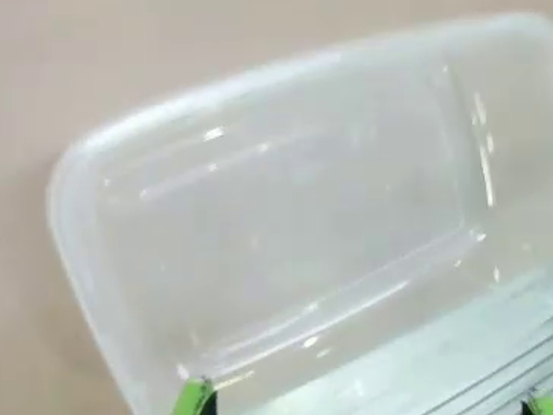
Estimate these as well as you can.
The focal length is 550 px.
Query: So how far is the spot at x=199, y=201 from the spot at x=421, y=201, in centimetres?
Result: Close to 17.3 cm.
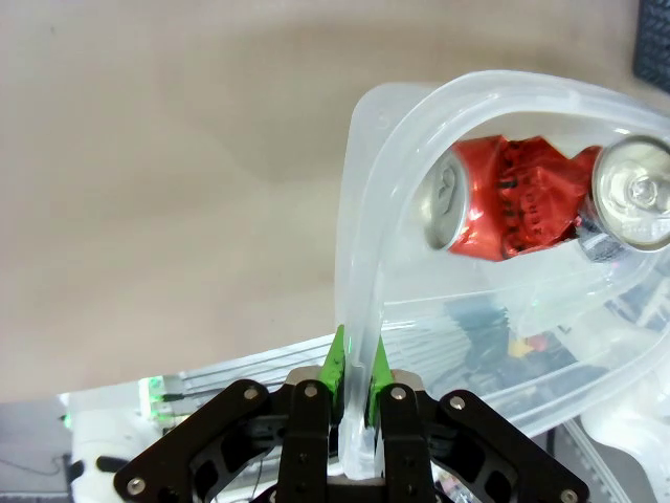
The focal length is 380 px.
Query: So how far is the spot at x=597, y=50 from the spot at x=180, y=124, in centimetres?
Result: Close to 41.3 cm.
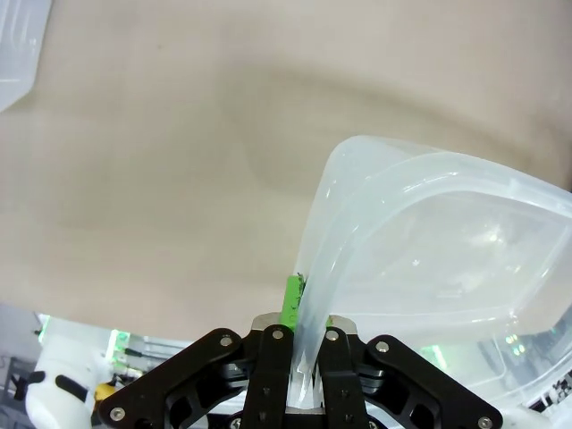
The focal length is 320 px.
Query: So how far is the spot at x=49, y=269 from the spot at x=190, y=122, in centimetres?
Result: Close to 24.8 cm.
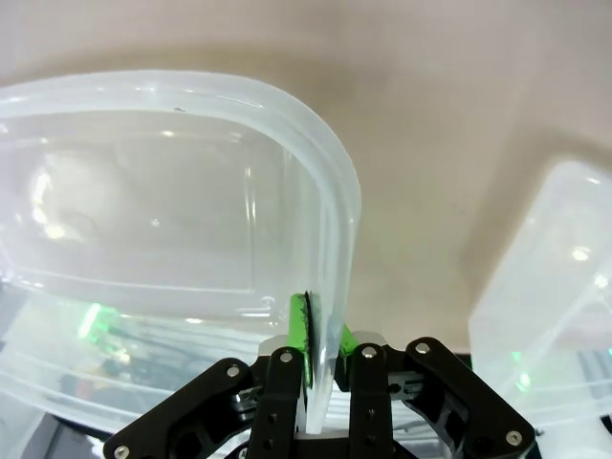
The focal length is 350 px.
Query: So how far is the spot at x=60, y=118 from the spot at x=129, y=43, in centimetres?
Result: Close to 6.4 cm.
